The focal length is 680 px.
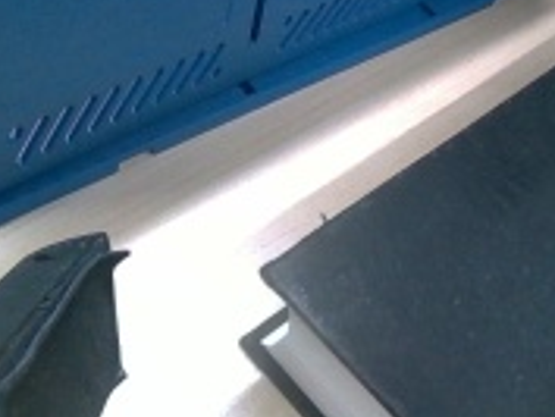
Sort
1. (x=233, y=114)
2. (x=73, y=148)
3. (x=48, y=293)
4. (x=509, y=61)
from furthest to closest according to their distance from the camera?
1. (x=509, y=61)
2. (x=233, y=114)
3. (x=73, y=148)
4. (x=48, y=293)

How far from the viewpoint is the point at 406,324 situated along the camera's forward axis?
0.436ft

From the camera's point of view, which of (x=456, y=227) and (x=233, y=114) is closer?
(x=456, y=227)

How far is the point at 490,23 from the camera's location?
0.260 m

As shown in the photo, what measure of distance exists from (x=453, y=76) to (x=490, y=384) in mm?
137

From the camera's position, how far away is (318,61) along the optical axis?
218mm

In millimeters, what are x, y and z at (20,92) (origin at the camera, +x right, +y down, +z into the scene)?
(-56, -25, 150)

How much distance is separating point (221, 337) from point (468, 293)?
0.199 feet

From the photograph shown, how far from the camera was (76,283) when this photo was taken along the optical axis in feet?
0.277

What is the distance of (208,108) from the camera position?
0.198 m

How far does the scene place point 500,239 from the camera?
0.150 meters

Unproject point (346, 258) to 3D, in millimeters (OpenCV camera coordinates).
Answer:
(14, 10, 139)

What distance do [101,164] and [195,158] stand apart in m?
0.027

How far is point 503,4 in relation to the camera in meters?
0.269

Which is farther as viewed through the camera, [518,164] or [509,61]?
[509,61]

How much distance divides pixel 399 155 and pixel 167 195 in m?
0.074

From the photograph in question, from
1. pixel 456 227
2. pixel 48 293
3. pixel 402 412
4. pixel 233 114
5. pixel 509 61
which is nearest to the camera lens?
pixel 48 293

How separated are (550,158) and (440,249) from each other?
45 millimetres

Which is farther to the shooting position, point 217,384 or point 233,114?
point 233,114

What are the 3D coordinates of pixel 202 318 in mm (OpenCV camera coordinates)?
(-18, 27, 167)

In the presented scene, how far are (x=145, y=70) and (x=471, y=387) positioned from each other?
0.353 ft

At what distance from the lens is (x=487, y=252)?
0.147 metres

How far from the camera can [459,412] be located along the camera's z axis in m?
0.124
